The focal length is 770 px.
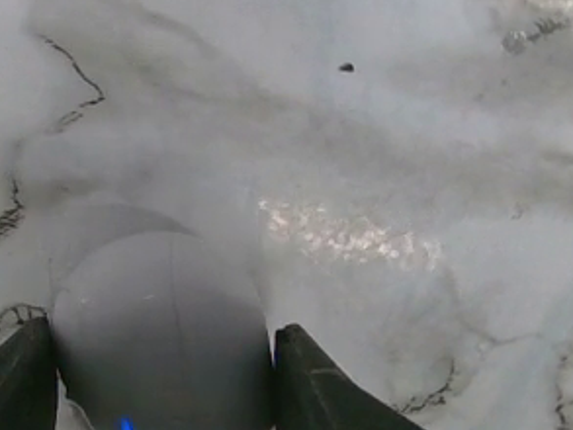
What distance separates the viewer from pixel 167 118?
140 millimetres

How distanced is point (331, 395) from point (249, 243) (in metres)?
0.05

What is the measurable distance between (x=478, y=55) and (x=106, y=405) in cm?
10.1

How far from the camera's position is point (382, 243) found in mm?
159

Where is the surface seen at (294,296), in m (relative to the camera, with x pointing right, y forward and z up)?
(0.001, 0.160, -0.017)

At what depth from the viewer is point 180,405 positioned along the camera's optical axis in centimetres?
15.7

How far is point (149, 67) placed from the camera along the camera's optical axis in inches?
5.34

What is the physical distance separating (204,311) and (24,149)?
1.90 inches

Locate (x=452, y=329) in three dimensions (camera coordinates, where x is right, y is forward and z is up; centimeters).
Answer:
(3.6, 17.2, -2.5)

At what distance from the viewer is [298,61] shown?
0.14 meters

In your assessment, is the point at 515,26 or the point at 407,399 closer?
the point at 515,26

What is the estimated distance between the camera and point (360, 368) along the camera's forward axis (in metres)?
0.17

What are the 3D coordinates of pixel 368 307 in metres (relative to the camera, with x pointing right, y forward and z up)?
(0.017, 0.165, -0.020)

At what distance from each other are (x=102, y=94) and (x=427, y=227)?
0.231ft

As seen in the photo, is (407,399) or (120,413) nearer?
(120,413)

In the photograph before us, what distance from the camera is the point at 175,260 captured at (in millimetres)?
147

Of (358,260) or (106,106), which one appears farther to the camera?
(358,260)

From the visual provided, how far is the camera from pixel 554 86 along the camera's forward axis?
154mm

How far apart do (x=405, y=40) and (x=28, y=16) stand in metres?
0.07

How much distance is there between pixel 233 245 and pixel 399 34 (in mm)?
50

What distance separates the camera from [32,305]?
148mm
